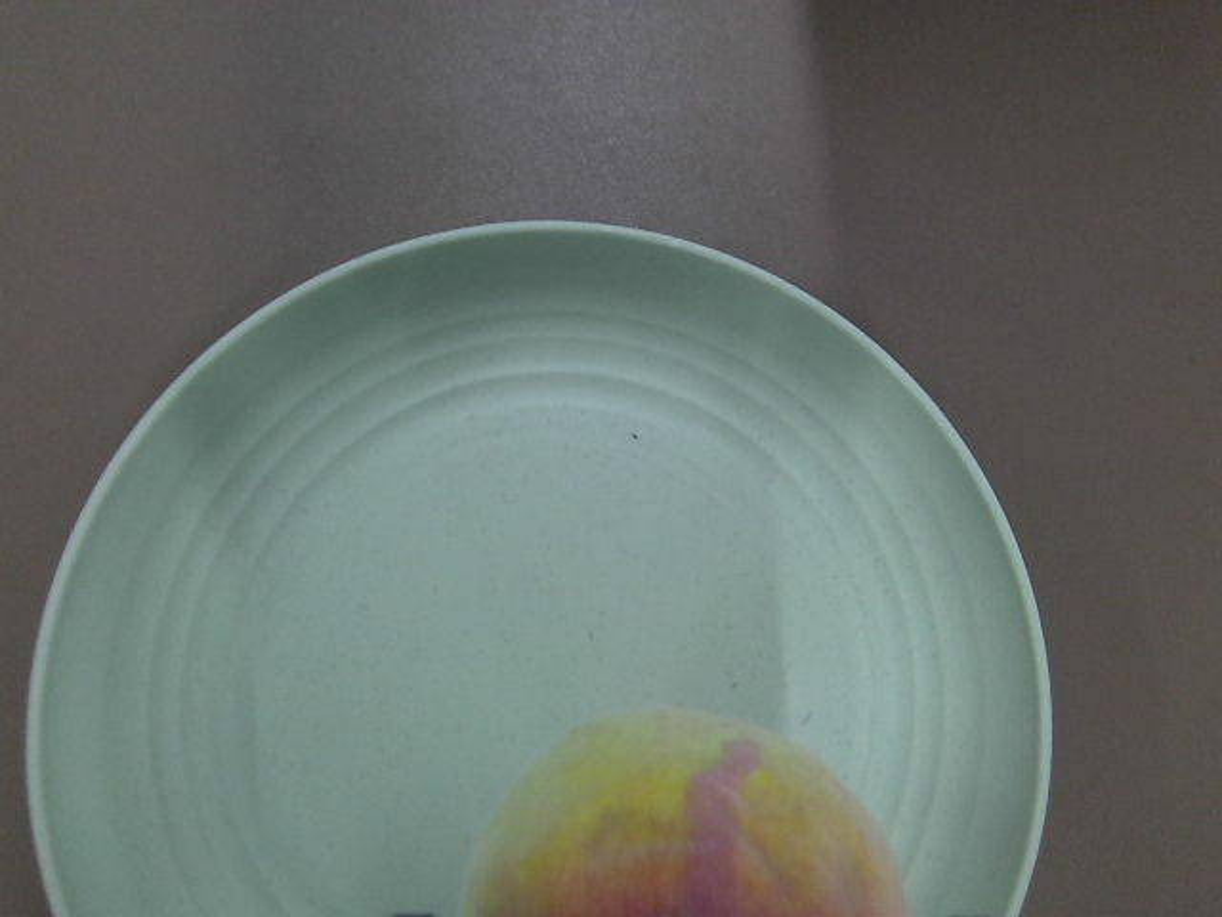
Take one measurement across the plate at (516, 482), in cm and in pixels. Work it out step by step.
Physical size ~ 21.8 cm
Edges: (60, 570), (1022, 570)
Size in pixels = 1022 - 60 = 962 px
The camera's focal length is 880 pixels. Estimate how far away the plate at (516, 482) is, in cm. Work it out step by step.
Distance from the camera = focal length * physical size / size in pixels = 880 * 21.8 / 962 = 19.9 cm
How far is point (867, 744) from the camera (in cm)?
21.8
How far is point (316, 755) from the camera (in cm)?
21.1
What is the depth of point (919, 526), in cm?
21.6
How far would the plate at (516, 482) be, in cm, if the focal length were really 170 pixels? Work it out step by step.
Distance from the camera = focal length * physical size / size in pixels = 170 * 21.8 / 962 = 3.9 cm
